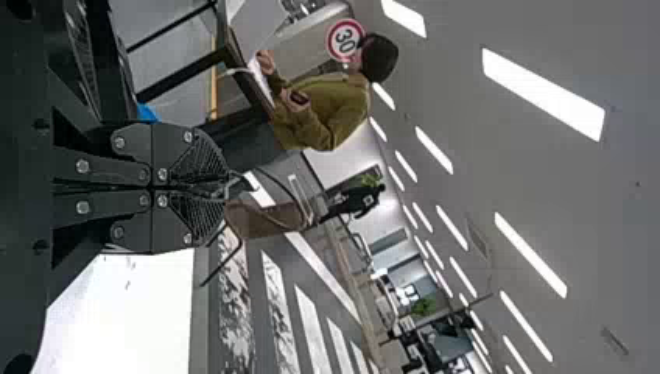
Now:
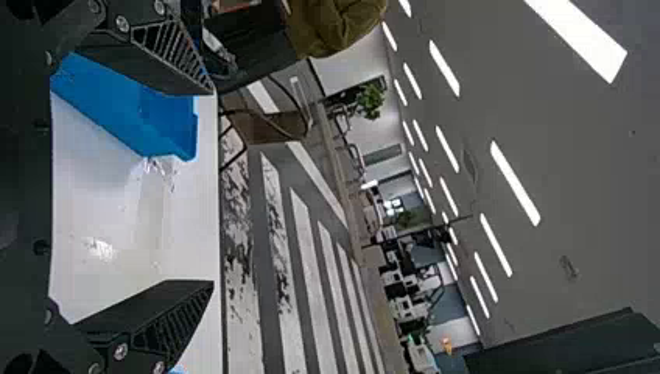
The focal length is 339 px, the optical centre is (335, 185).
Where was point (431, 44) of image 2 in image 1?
[418, 130]
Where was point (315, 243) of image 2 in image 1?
[326, 345]
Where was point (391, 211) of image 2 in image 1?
[405, 299]
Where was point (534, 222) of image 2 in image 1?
[561, 293]
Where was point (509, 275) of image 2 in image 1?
[550, 359]
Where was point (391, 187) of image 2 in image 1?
[402, 274]
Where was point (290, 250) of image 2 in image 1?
[298, 356]
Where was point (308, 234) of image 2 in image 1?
[318, 335]
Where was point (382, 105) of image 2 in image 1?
[380, 192]
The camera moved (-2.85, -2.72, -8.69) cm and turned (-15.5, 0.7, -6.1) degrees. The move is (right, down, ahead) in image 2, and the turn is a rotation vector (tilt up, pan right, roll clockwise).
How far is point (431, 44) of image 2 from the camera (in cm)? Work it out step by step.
Same point in image 1: (418, 130)
Lens distortion: small
Corrected for the turn = (418, 130) rotated by (15.5, -0.7, 6.1) degrees = (431, 40)
Disparity in y = 40 - 44 = -4 px, too small to triangulate
Depth ≈ 599.1 cm
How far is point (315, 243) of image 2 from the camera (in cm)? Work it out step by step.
Same point in image 1: (326, 345)
Lens distortion: small
Corrected for the turn = (326, 345) rotated by (15.5, -0.7, 6.1) degrees = (312, 242)
Disparity in x = 312 - 315 = -3 px, too small to triangulate
Depth ≈ 434.7 cm
